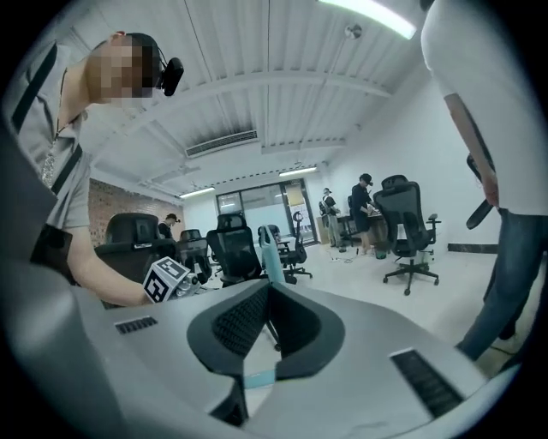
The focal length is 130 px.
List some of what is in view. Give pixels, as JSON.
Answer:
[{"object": "teal pole", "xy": [271, 256]}]

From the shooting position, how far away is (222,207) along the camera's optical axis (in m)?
4.285

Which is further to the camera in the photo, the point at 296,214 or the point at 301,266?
the point at 301,266

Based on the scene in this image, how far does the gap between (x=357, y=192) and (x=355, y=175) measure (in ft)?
3.651

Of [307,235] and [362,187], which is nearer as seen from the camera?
[362,187]

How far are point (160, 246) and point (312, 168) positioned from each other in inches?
158.87

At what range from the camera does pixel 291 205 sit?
14.493 feet

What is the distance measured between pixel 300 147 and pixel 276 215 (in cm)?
232.1

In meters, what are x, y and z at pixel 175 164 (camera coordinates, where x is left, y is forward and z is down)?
(2.050, 2.328, -1.126)

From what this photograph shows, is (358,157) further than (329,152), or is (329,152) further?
(329,152)

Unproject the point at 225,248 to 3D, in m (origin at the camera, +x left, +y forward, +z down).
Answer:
(0.422, 1.166, 0.307)

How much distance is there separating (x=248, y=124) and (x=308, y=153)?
2128 millimetres

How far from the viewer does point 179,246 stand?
1585 mm

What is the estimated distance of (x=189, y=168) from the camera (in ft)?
8.833

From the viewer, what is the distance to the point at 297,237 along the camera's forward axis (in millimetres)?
2035

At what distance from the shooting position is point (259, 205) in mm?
4419

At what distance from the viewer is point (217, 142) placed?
6.671ft

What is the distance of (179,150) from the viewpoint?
209.7cm
